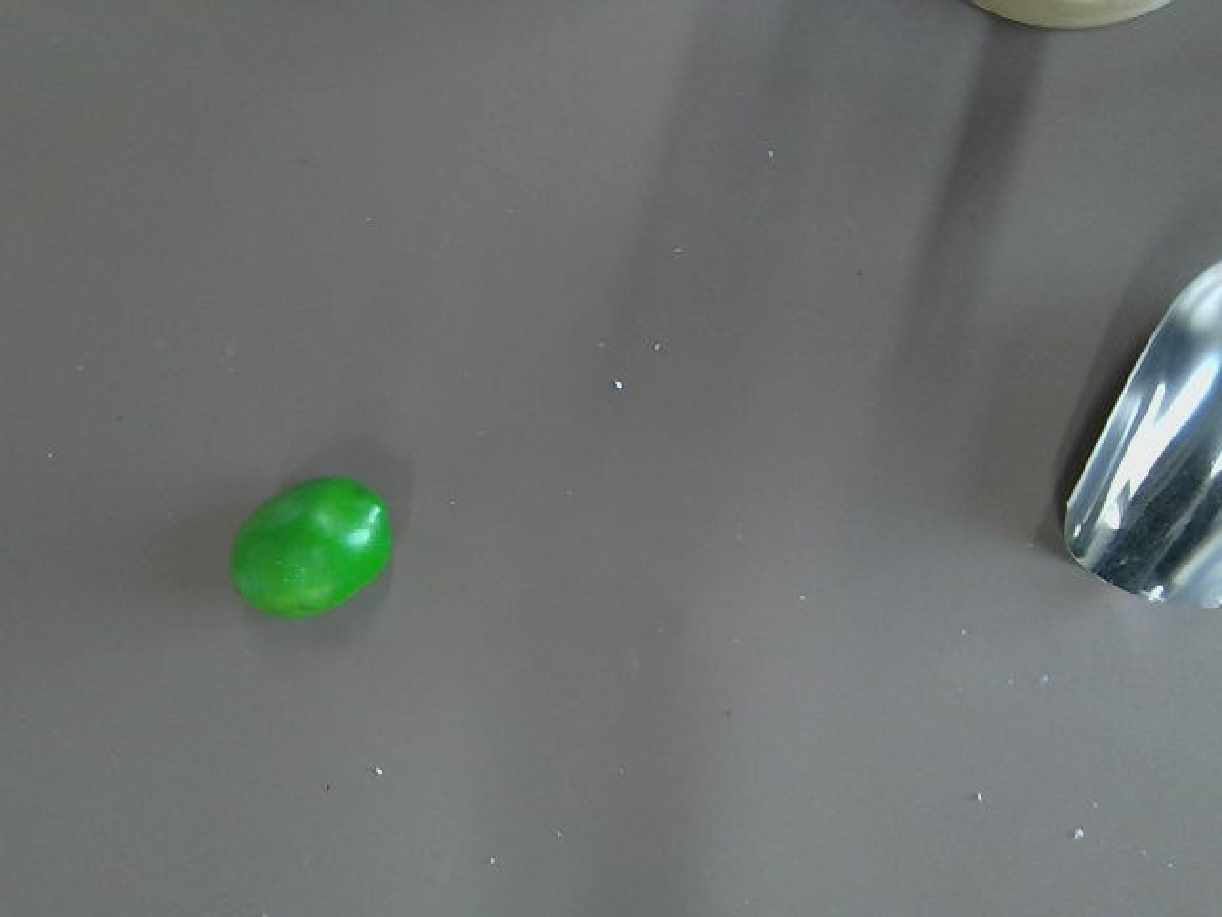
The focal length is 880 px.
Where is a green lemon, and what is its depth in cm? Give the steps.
Pixel: (312, 545)
Endpoints: (235, 586), (385, 511)
Size in the image = sqrt((385 - 235)^2 + (586 - 511)^2) = 168 px
Actual size ≈ 6.8 cm
Depth = focal length * actual size / size in the image = 880 * 6.8 / 168 = 35.6 cm
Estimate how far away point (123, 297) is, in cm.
41.1
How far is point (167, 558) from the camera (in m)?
0.403
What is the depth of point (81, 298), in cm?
41.3
